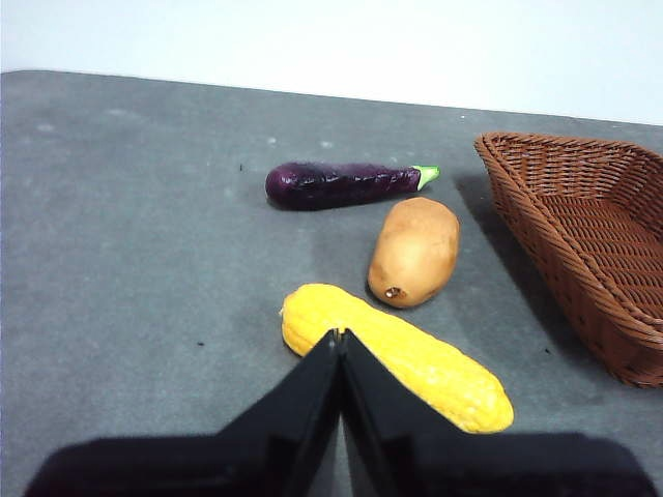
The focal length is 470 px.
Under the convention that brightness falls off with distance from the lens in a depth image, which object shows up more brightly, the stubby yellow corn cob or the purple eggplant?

the stubby yellow corn cob

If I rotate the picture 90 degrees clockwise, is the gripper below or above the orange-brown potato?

above

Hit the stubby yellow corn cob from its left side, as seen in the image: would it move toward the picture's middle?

no

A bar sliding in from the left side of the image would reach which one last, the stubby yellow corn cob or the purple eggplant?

the stubby yellow corn cob

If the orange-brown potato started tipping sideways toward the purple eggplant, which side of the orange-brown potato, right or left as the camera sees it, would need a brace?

left

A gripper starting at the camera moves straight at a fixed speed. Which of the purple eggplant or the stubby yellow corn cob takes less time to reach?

the stubby yellow corn cob

